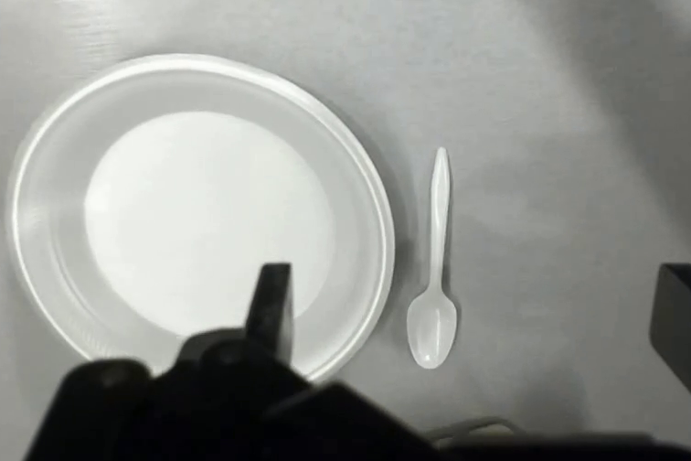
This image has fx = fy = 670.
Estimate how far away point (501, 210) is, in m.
0.393
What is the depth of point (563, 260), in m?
0.402
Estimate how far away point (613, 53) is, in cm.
35.8
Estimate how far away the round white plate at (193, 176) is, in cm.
39.0
